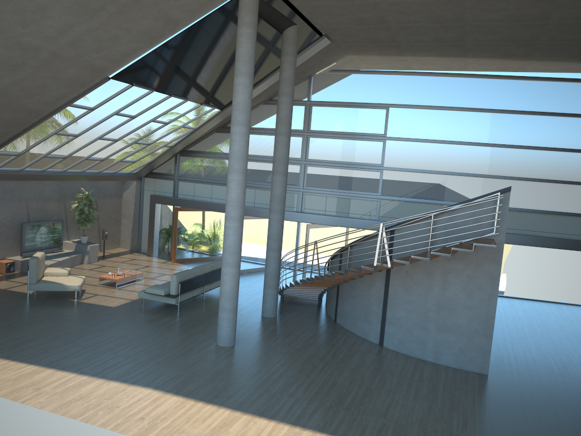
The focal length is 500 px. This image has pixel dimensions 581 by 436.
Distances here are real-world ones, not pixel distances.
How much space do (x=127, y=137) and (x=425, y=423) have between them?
35.9 ft

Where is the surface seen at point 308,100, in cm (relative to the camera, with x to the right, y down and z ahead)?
(57, -366, 1565)

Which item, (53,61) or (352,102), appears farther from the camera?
(352,102)

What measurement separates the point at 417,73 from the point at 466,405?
9.70 meters

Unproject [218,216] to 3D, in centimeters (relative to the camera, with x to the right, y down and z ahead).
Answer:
(-269, -5, 1868)

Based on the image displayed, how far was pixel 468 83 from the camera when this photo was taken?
47.5 ft

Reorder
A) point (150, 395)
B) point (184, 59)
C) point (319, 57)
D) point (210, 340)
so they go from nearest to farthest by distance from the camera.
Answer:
point (150, 395), point (210, 340), point (184, 59), point (319, 57)

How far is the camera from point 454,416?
787 cm

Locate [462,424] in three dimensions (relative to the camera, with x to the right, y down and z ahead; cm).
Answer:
(262, 314, 765)

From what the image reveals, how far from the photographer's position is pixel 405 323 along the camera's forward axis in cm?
1042

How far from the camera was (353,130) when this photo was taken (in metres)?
15.3

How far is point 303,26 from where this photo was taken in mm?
11852

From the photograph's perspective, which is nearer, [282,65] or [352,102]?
[282,65]

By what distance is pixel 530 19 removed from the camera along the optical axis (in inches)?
413

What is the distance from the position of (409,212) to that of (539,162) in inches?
151

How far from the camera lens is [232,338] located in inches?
400

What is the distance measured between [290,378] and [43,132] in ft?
26.7

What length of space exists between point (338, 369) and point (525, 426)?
3.19 m

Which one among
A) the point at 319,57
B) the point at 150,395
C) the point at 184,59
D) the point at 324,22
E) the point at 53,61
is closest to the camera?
the point at 150,395

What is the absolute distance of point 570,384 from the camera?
31.4ft

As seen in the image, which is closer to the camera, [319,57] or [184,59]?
[184,59]

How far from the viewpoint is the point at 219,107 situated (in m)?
14.9

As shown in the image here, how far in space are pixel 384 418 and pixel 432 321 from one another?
2.97m
